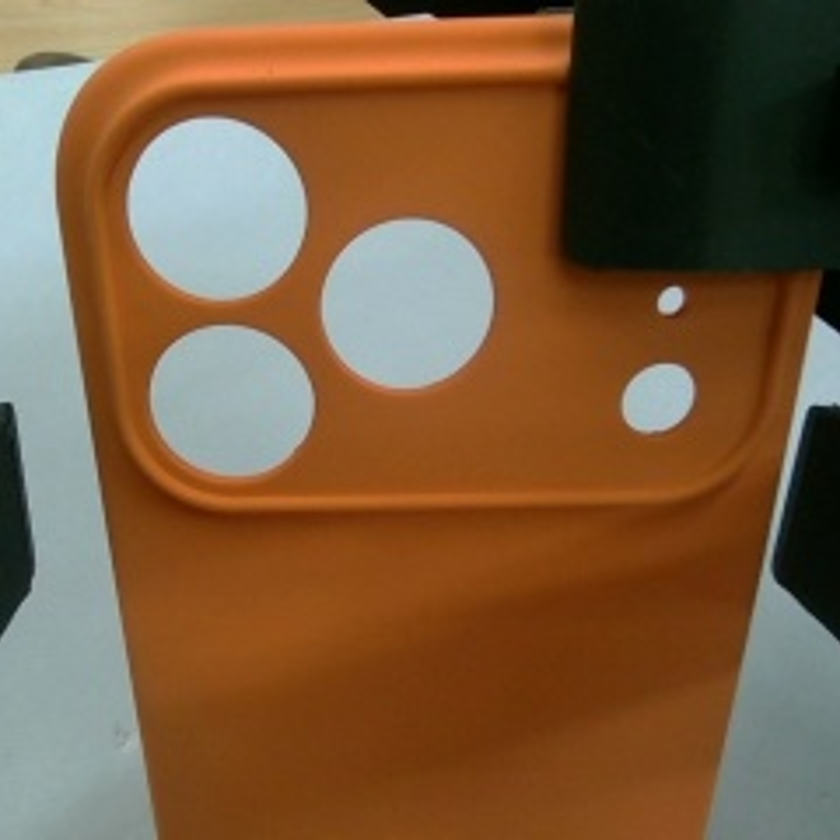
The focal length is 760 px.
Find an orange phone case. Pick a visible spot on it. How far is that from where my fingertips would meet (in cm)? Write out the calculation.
Where the fingertips would meet: at (389, 433), depth ≈ 11.2 cm
Orange phone case: at (439, 610), depth ≈ 8.9 cm
Ahead = object depth − fingertip depth = 8.9 − 11.2 = -2.3 cm
Right of the fingertips ≈ 0.4 cm
Down from the fingertips ≈ 2.0 cm
Distance = √(ahead² + right² + down²) = √((-2.3)² + 0.4² + 2.0²) = 3.1 cm
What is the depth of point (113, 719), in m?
0.183
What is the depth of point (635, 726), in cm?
9.5
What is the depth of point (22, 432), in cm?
22.1
